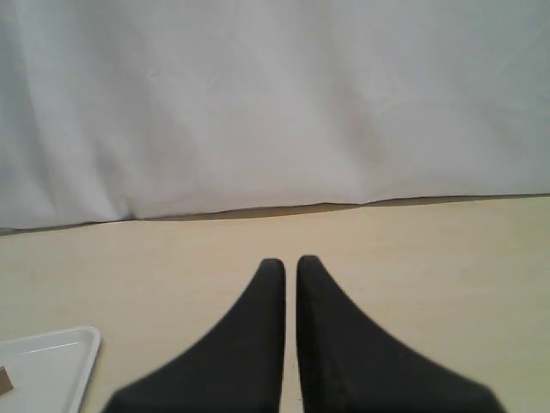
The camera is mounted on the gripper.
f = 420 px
Say the depth of the spot at pixel [118, 52]. Answer in inches.
=> The depth is 23.8 inches.
How much distance separates the camera from the tray in inches?
=> Looks like 17.0 inches.
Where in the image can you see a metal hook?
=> The camera can't see the metal hook from here.
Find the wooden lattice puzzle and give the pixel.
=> I can't see the wooden lattice puzzle here.
